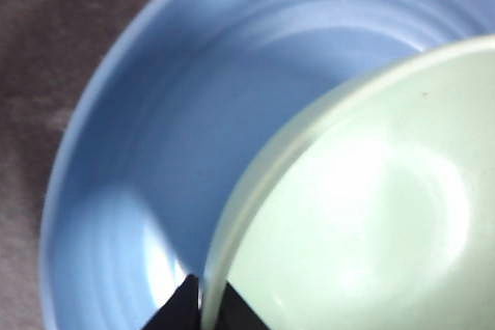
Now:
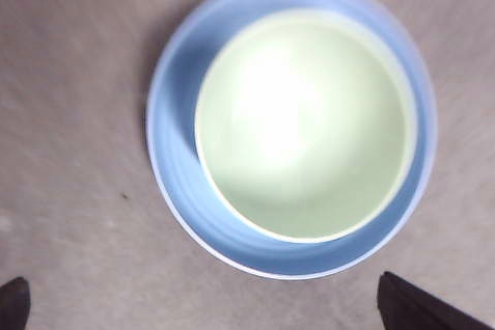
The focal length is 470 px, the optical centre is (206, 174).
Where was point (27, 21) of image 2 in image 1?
out of view
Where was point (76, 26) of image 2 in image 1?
out of view
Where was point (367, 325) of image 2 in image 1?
out of view
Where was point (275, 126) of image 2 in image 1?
[324, 208]
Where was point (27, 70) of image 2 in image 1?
out of view
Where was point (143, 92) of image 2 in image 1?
[53, 93]
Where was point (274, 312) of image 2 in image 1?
out of view
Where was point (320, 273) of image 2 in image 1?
out of view
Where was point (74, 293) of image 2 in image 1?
out of view
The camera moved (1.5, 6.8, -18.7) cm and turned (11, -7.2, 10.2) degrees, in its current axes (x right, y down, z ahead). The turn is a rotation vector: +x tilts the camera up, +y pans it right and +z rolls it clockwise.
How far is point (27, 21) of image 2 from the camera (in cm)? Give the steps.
Same point in image 1: out of view, so can't triangulate
Depth ≈ 32.4 cm
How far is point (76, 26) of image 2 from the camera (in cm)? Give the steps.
Same point in image 1: out of view, so can't triangulate
Depth ≈ 32.8 cm
